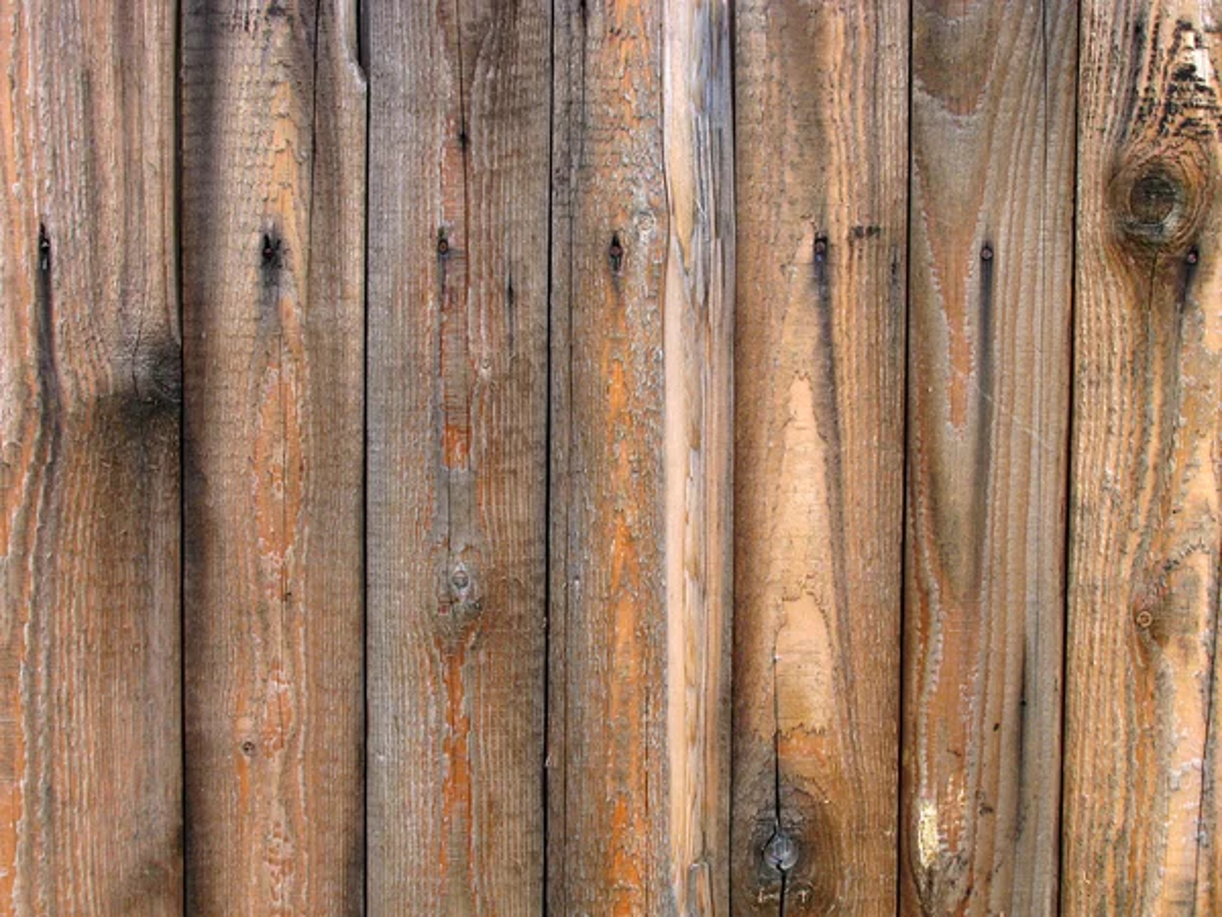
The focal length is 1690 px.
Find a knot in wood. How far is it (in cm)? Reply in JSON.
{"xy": [1159, 202], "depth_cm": 92.7}
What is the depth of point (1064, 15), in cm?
93.1
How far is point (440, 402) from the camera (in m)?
0.940
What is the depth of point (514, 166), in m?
0.936
